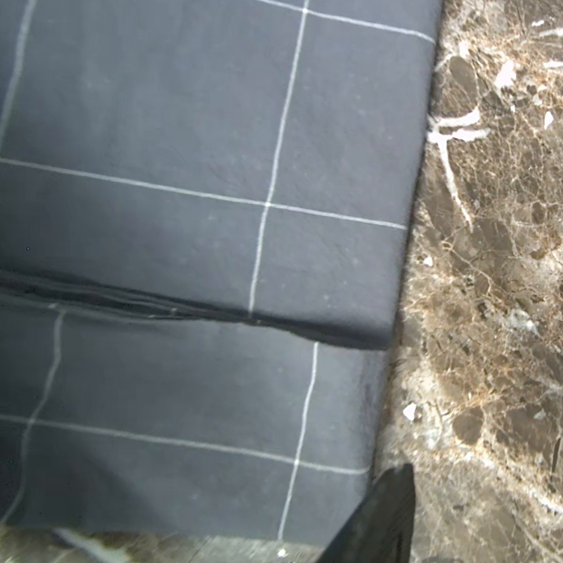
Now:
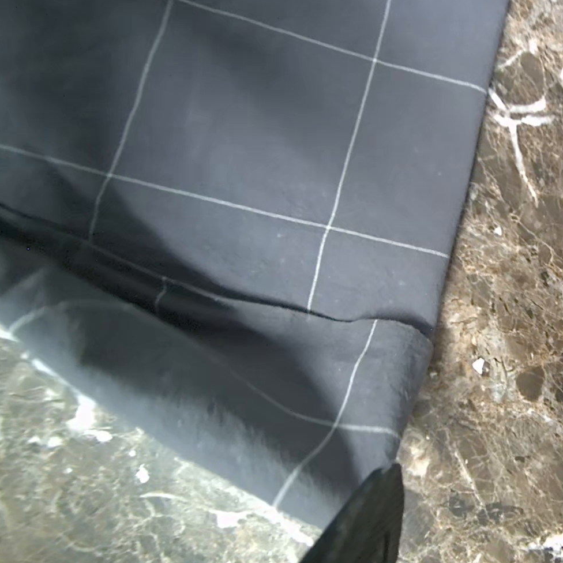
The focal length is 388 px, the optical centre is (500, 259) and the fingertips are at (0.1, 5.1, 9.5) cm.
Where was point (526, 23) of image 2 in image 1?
[455, 23]
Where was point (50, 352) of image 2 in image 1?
out of view
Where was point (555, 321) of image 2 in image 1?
[494, 356]
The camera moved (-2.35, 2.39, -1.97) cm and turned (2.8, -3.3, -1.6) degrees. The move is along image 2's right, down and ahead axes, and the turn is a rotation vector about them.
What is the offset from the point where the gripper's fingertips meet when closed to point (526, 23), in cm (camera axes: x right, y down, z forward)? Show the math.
Same point in image 1: (455, 23)
Lens distortion: small
Without the rotation = (455, 23) rotated by (-2.8, 3.3, 1.6) degrees = (485, 48)
Parallax in x = 485 - 526 = -41 px
Pixels from centre = 485 - 500 = -15 px
Depth = (focal length * move right - pixels from centre * move ahead) / parallax = (388 * (-2.35) - (-15) * (-1.97)) / (-41) = (-911.8 - 29.55) / (-41) = -941.35 / (-41) = 23.0 cm
Right of the camera ~ 1.5 cm
Down from the camera ~ -13.1 cm
Offset = (right, down, depth) - fingertips = (1.5, -13.1, 23.0) - (0.1, 5.1, 9.5) = (1.4, -18.2, 13.5) cm
Is that point where the fingertips would close? no
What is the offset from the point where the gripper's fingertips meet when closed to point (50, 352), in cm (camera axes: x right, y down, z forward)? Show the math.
Same point in image 1: out of view, so can't triangulate
Estimated depth ~ 15.4 cm
Right of the camera ~ -17.9 cm
Down from the camera ~ 3.4 cm
Offset = (right, down, depth) - fingertips = (-17.9, 3.4, 15.4) - (0.1, 5.1, 9.5) = (-18.0, -1.7, 5.9) cm
Is that point where the fingertips would close? no
